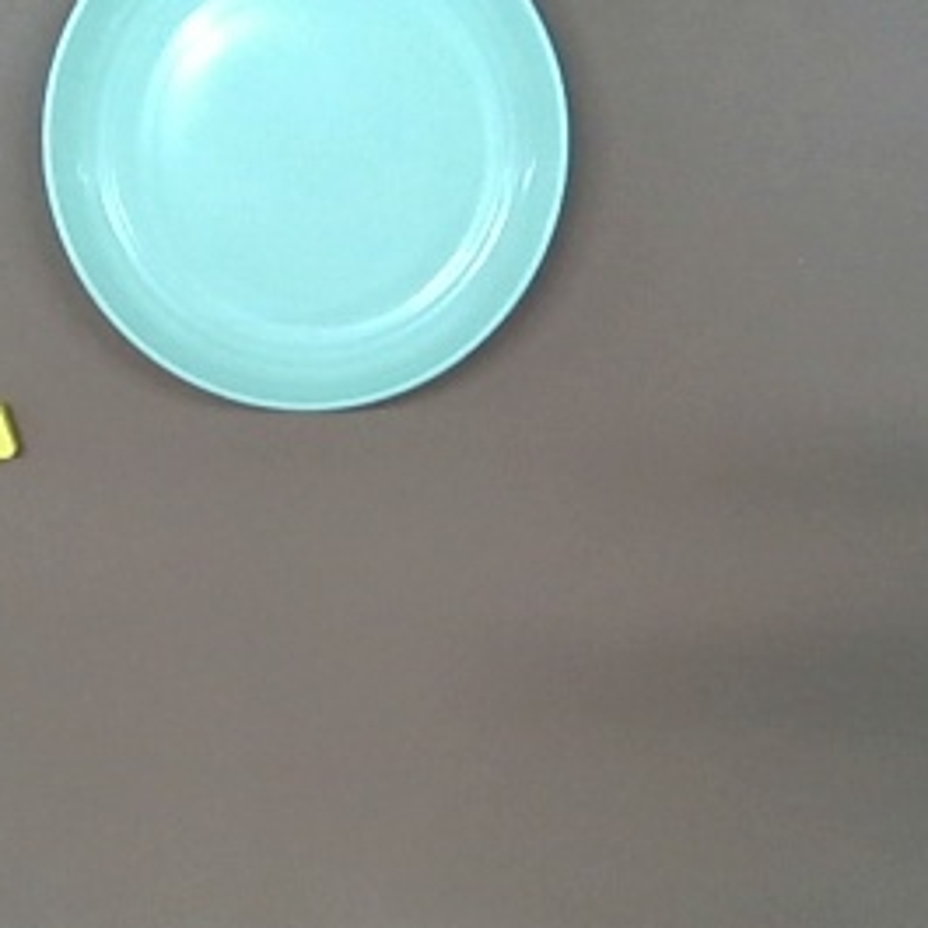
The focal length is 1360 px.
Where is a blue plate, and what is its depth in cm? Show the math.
Position in the image: (302, 117)
Endpoints: (47, 140), (565, 140)
Apparent size = 565 − 47 = 518 px
Physical size ≈ 19.6 cm
Distance from the camera = focal length × physical size ÷ apparent size = 1360 × 19.6 ÷ 518 = 51.5 cm
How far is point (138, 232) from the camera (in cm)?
53.5
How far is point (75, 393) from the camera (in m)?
0.565
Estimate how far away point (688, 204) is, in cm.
53.4
